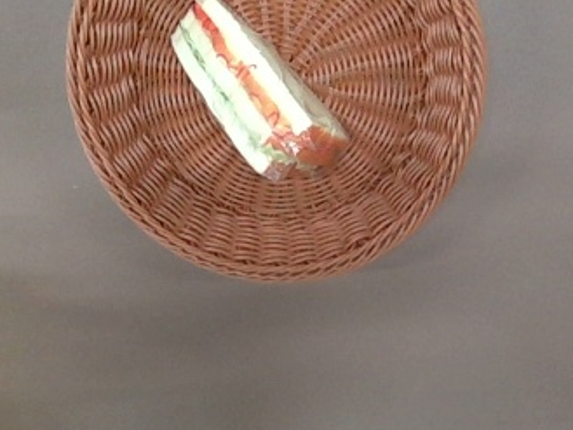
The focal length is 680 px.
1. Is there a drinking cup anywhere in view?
No, there isn't one.
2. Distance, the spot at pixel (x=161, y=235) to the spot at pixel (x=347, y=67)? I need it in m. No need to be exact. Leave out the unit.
0.19
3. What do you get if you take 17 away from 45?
28
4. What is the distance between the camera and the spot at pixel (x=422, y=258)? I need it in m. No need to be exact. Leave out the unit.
0.57
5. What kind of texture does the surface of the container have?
A woven, wicker-like texture
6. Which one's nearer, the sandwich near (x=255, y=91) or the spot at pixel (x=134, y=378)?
sandwich near (x=255, y=91)
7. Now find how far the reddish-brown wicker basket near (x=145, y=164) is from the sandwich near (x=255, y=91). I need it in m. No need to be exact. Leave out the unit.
0.14
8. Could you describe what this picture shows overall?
A round, reddish-brown woven basket sits on a plain grey surface, with its top edge cut off by the frame. Inside it is a wedge-shaped sandwich in clear wrapping, with red, orange and green fillings between white layers. The rest of the surface is empty.
